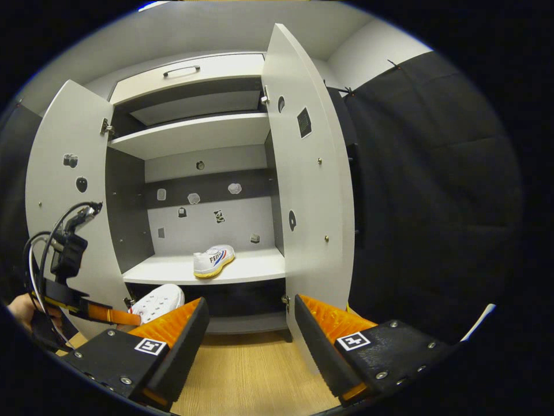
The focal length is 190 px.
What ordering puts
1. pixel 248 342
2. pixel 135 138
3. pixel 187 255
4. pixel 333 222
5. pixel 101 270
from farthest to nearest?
pixel 187 255
pixel 248 342
pixel 135 138
pixel 101 270
pixel 333 222

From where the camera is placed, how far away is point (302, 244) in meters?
0.299

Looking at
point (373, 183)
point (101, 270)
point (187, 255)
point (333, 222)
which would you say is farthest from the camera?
point (373, 183)

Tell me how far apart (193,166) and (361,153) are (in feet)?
3.075

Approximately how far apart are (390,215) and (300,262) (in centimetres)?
79.8

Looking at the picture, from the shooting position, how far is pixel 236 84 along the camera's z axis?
441mm

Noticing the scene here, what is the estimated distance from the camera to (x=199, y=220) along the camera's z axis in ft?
2.178

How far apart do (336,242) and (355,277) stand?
96.8cm

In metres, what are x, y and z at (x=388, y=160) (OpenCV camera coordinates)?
(0.623, -0.290, 0.851)

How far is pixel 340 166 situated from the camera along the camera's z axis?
0.567 ft

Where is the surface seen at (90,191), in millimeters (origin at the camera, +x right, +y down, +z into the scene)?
(-438, -51, 266)

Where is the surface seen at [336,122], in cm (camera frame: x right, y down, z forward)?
(6.8, -10.3, 17.1)

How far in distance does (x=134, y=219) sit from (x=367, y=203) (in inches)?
44.88

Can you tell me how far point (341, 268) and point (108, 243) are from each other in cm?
52.4

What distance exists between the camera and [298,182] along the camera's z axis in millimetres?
292

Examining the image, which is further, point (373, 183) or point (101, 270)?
point (373, 183)

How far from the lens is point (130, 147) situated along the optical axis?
41.6 centimetres

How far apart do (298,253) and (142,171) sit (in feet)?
2.228

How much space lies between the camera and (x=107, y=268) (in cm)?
28.4

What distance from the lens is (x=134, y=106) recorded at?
0.382 meters

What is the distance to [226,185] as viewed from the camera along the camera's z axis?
0.683 m

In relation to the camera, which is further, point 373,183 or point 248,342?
point 373,183

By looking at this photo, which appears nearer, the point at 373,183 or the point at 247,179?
the point at 247,179
